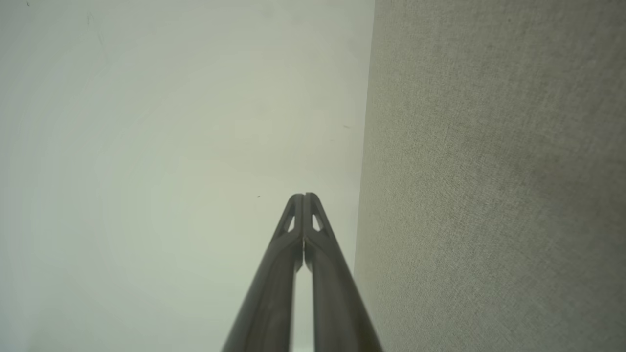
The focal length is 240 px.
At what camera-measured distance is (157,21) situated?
0.316 m

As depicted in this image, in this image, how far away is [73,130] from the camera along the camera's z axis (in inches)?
13.59

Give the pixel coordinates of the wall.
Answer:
(170,146)

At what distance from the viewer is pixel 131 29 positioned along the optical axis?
314 mm
